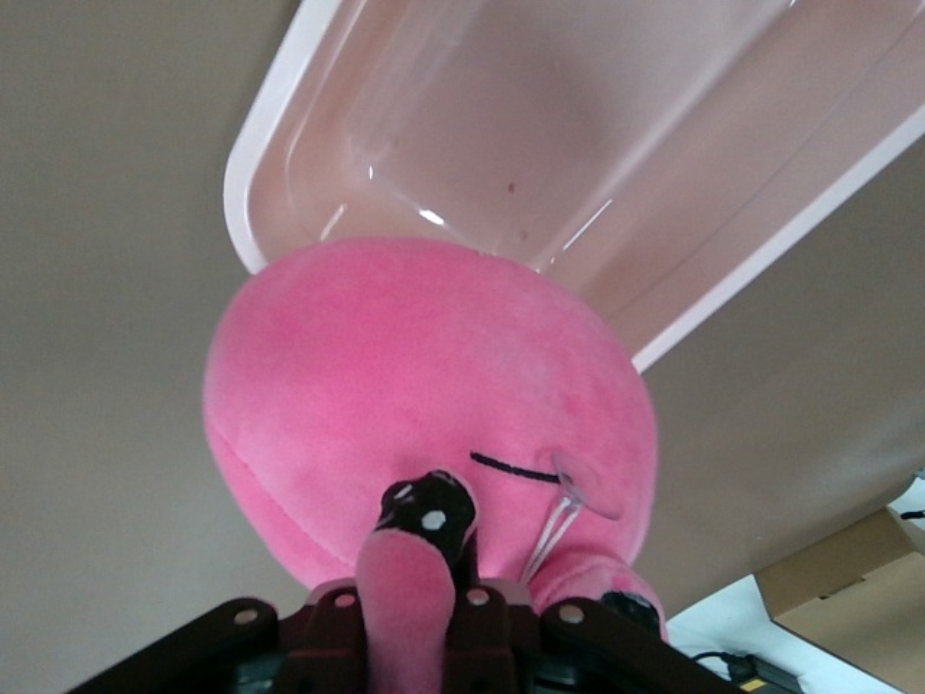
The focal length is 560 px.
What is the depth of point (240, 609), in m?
0.110
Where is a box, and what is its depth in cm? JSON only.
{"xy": [849, 593], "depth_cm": 58.7}
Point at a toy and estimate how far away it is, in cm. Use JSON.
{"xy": [412, 389], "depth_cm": 17.5}
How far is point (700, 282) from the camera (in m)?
0.296
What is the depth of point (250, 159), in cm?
26.3
